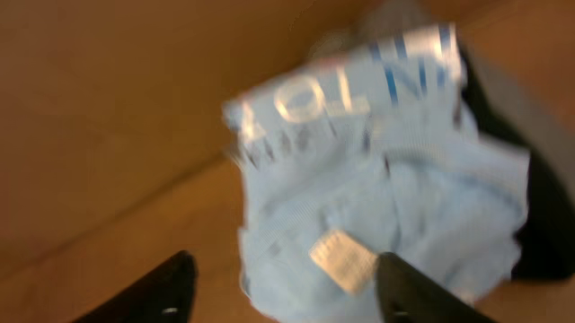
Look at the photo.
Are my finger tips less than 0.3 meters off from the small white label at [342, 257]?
yes

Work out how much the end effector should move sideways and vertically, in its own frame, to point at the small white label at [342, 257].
right by 0.040 meters, down by 0.075 meters

